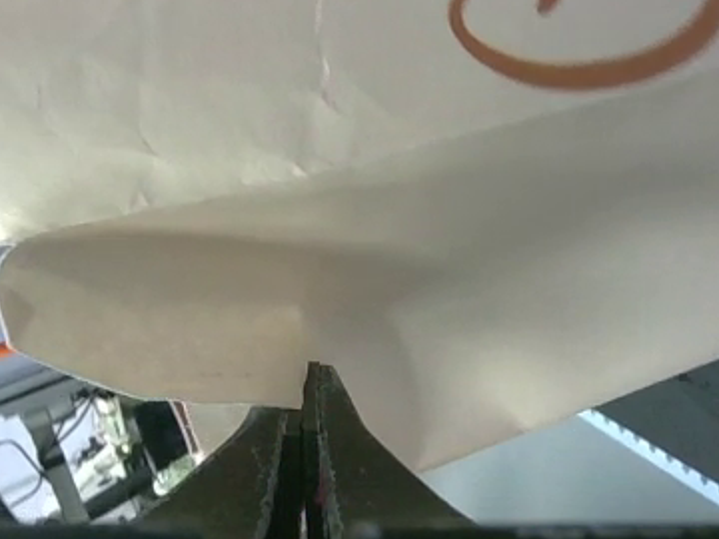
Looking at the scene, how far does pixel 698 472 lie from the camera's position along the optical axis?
412mm

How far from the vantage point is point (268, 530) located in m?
0.07

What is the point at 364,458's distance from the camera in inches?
3.79

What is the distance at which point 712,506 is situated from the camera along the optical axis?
0.41 meters

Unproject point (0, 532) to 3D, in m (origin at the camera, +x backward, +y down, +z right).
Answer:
(-0.033, 0.011, -0.016)

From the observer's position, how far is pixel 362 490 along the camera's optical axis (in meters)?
0.09

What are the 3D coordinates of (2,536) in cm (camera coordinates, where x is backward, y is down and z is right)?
(-3.3, 1.2, -1.5)

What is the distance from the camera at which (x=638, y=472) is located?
17.94 inches

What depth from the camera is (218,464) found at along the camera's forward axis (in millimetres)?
94

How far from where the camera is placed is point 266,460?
3.74 inches

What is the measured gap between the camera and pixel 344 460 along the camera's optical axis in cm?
9.5
